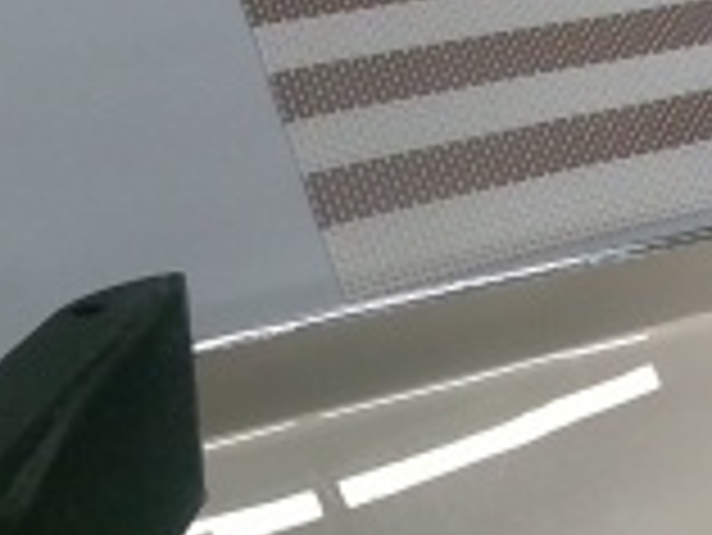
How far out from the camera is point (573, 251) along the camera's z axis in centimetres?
17.8

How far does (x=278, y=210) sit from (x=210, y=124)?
0.070ft

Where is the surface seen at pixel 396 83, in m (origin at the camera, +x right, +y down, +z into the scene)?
(0.008, -0.035, 0.190)

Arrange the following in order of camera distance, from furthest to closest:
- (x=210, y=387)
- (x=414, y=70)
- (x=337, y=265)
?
(x=414, y=70) → (x=337, y=265) → (x=210, y=387)

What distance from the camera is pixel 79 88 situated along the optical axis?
0.182 metres

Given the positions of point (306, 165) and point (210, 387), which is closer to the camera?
point (210, 387)

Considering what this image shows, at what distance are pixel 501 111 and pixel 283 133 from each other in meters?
0.042

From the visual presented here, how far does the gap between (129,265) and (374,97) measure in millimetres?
55

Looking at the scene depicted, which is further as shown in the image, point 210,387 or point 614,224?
point 614,224

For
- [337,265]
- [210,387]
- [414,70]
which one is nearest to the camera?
[210,387]

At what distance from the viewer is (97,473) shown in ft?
0.253

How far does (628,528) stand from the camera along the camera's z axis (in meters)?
0.155

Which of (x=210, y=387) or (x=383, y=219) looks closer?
(x=210, y=387)

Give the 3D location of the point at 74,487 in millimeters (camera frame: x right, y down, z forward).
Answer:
(-20, 16, 74)

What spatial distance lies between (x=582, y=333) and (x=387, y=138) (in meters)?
0.052

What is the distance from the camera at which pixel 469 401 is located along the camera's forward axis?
161 mm

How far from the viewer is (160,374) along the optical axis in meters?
0.090

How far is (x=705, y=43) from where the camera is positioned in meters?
0.204

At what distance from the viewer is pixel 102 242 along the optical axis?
0.556ft

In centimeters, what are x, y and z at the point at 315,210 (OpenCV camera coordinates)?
(-0.7, -1.0, 17.6)

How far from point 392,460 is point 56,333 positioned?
0.267 ft

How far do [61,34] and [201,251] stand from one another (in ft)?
0.168

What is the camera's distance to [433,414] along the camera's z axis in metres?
0.160
